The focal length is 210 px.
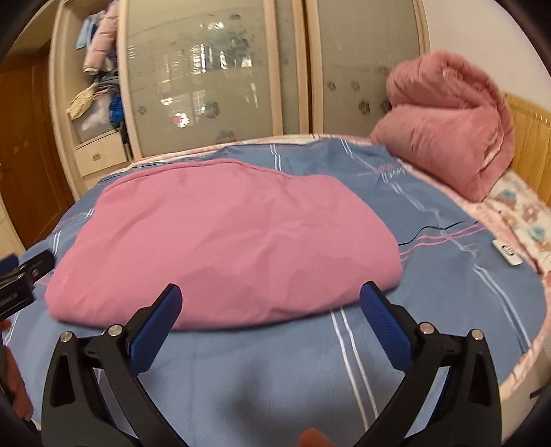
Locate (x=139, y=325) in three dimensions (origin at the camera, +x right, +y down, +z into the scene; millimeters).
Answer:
(-55, 42, 69)

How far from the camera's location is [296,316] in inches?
8.31

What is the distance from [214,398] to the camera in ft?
0.472

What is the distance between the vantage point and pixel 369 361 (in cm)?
16.3

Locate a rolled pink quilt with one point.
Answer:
[448,124]

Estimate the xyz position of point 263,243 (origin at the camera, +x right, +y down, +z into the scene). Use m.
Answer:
(-0.009, 0.020, 0.232)

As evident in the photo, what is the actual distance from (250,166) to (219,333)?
330 mm

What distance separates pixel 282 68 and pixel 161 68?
0.592 m

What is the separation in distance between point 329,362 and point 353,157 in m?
0.662

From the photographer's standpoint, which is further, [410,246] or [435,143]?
[435,143]

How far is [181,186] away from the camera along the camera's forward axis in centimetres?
33.4

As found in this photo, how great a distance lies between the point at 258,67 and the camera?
793 millimetres

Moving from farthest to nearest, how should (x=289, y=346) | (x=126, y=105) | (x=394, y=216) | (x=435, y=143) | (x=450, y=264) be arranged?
(x=126, y=105) → (x=435, y=143) → (x=394, y=216) → (x=450, y=264) → (x=289, y=346)

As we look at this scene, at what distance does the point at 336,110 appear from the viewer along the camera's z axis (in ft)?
3.137

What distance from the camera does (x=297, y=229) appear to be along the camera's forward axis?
25.2 cm

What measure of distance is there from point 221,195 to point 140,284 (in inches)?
6.74

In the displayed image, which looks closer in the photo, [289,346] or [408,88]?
[289,346]

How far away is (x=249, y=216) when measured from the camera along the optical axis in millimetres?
270
